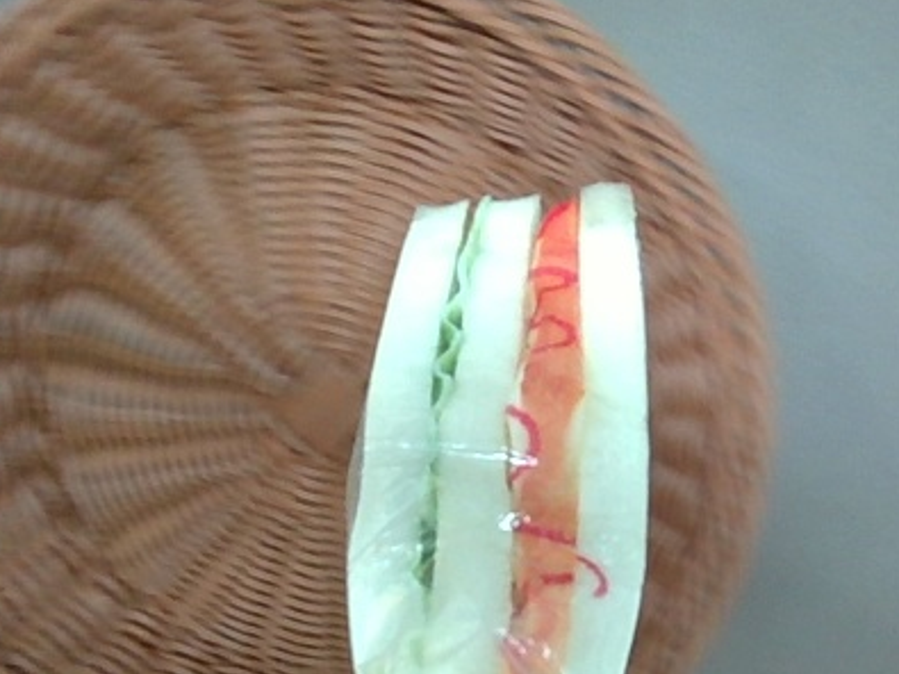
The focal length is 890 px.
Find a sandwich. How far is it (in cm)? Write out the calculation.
Location: (504, 504)
Opposite edges: (349, 594), (640, 594)
Size in pixels = 640 − 349 = 291 px
Physical size ≈ 4.8 cm
Distance from the camera = focal length × physical size ÷ size in pixels = 890 × 4.8 ÷ 291 = 14.7 cm
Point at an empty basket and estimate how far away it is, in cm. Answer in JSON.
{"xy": [117, 411], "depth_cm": 32.0}
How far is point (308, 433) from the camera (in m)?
0.321
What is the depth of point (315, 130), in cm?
29.9
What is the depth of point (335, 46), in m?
0.278
